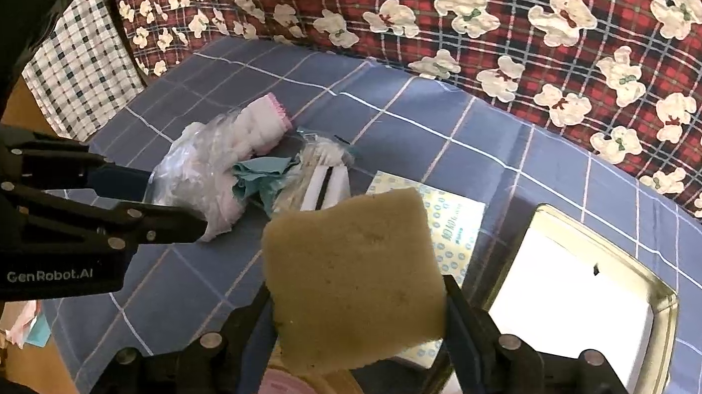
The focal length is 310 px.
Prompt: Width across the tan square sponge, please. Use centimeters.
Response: about 5.8 centimeters

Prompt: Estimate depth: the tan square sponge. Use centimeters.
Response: about 10.1 centimeters

